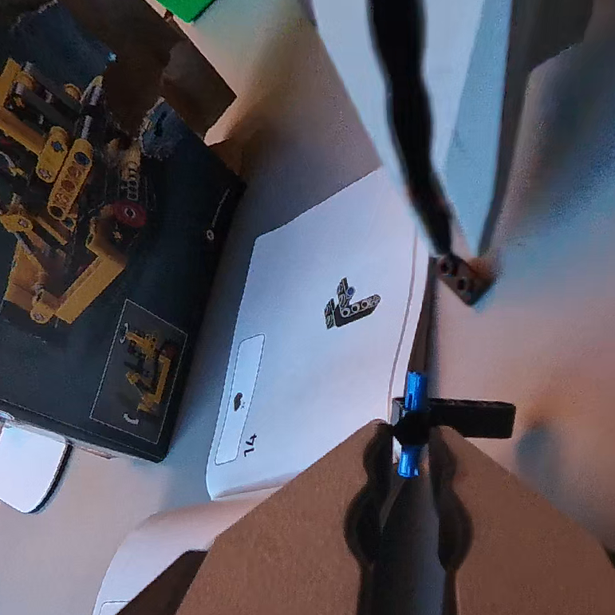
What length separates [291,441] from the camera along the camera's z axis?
21.9 centimetres

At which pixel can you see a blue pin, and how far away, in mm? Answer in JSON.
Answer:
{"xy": [415, 392], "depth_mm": 143}

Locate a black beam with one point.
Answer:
(462, 417)

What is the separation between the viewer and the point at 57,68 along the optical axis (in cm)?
28.5

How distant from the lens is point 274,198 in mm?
320

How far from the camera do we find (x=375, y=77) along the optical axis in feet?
0.605

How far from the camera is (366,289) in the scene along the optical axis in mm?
231

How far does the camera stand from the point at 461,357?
18.5 cm
